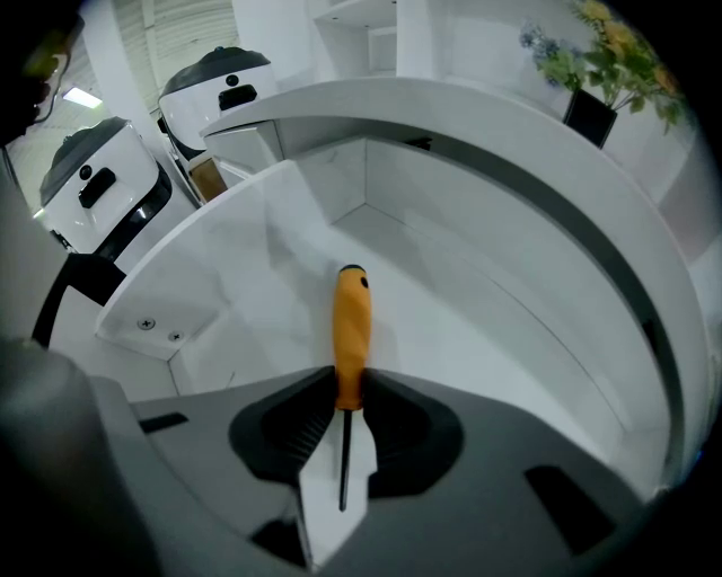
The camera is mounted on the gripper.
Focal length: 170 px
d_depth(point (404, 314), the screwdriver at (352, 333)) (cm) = 2.6
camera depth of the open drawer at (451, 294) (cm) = 13.7
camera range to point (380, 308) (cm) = 13.9
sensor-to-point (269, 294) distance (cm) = 14.7
